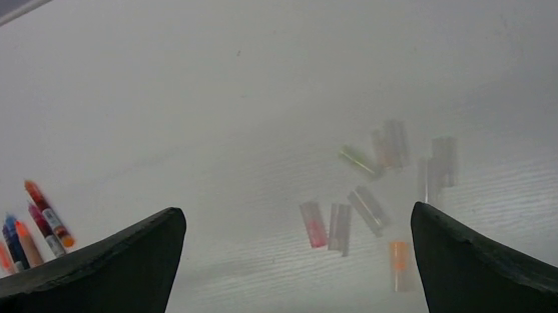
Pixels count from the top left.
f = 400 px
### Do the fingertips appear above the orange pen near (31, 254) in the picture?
Yes.

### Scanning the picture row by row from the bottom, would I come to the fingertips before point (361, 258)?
No.

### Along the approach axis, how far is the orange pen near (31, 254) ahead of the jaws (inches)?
Around 5.1 inches.

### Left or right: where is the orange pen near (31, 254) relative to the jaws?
Left.

